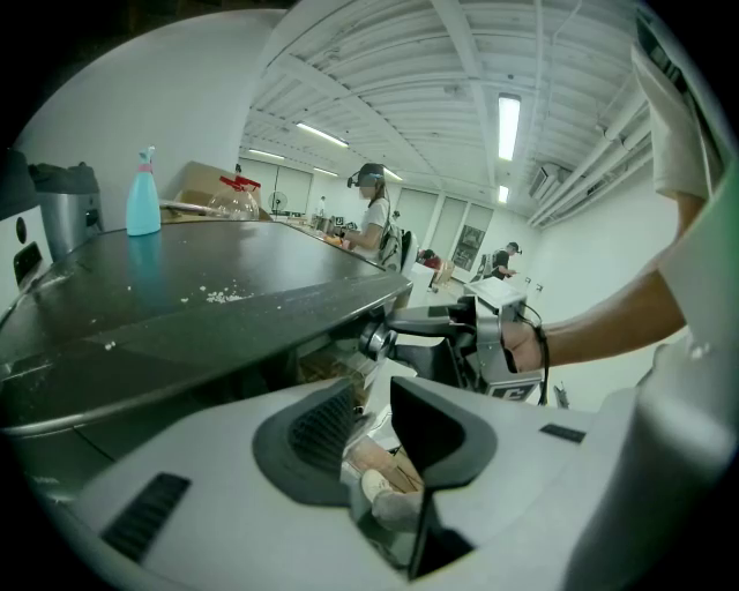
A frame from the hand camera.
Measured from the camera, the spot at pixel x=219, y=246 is 0.23 m away.
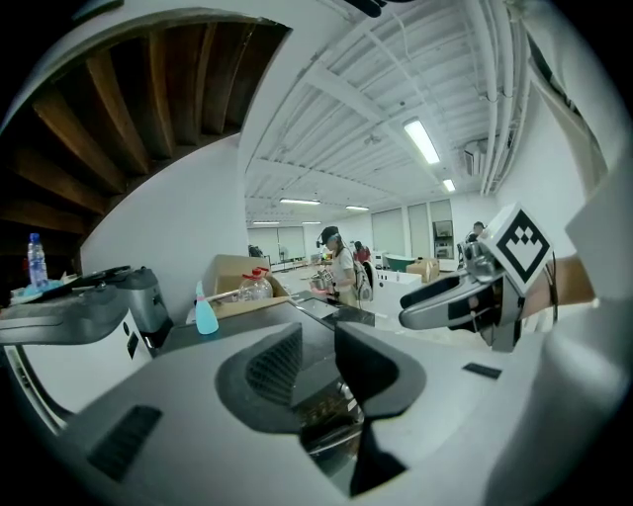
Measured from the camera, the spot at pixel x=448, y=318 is 0.11 m away.
